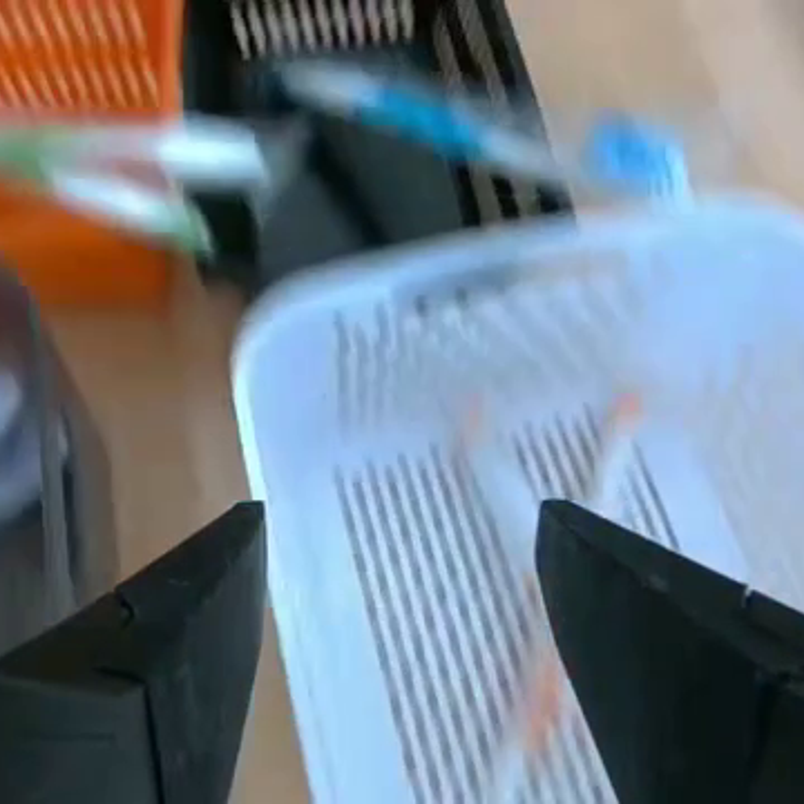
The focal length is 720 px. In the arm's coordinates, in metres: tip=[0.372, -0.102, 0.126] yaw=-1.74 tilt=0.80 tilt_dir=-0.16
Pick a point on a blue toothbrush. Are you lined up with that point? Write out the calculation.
Blue toothbrush: pixel (461, 123)
Going straight down, the gripper lands at: (369, 633)
Error right in the picture ≈ 0.029 m
Error up in the picture ≈ 0.145 m
Picture right, in the arm's axes = (cos(yaw), sin(yaw)) = (cos(-1.74), sin(-1.74)) = (-0.168, -0.986)
Picture up, in the arm's axes = (-sin(yaw), cos(yaw)) = (0.986, -0.168)
Move = error right × picture right + error up × picture up = 0.029 × (-0.168, -0.986) + 0.145 × (0.986, -0.168) = (0.138, -0.053) m
New position = tip + move = (0.372, -0.102) + (0.138, -0.053) = (0.510, -0.155) m
Distance to move = √(0.138² + (-0.053)²) = 0.148 m
Lined up (within 0.02 m)? 0.148 ≥ 0.02, so no
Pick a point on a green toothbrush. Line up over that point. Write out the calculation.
Green toothbrush: pixel (59, 155)
Going straight down, the gripper lands at: (369, 633)
Error right in the picture ≈ -0.095 m
Error up in the picture ≈ 0.133 m
Picture right, in the arm's axes = (cos(yaw), sin(yaw)) = (cos(-1.74), sin(-1.74)) = (-0.168, -0.986)
Picture up, in the arm's axes = (-sin(yaw), cos(yaw)) = (0.986, -0.168)
Move = error right × picture right + error up × picture up = -0.095 × (-0.168, -0.986) + 0.133 × (0.986, -0.168) = (0.147, 0.071) m
New position = tip + move = (0.372, -0.102) + (0.147, 0.071) = (0.519, -0.031) m
Distance to move = √(0.147² + 0.071²) = 0.163 m
Lined up before moving (within 0.02 m)? 0.163 ≥ 0.02, so no
